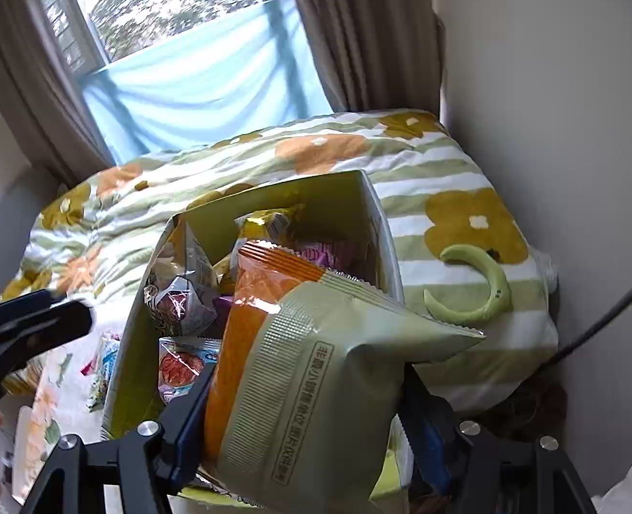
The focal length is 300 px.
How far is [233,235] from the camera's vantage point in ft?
1.120

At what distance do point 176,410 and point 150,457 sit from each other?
0.020m

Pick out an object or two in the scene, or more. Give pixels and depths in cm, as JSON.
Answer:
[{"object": "box", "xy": [132, 340], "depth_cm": 21.6}]

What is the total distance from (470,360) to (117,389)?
0.522 meters

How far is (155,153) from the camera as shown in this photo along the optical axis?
1.220m

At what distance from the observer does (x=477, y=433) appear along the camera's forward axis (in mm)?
63

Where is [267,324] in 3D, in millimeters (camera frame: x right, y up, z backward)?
(-16, -21, -92)

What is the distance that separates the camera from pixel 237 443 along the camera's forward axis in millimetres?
73

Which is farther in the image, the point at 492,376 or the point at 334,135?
the point at 334,135

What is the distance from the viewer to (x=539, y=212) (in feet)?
2.017

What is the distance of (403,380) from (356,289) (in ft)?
0.120

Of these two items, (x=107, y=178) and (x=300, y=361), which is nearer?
(x=300, y=361)

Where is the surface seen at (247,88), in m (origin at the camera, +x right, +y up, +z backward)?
(-0.315, 0.821, -1.233)

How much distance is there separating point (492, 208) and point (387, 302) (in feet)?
2.195

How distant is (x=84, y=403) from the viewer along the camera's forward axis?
0.323 metres

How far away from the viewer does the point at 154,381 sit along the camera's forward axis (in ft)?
0.740

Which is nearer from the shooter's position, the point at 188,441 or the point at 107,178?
the point at 188,441

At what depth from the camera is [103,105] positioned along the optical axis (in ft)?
3.674
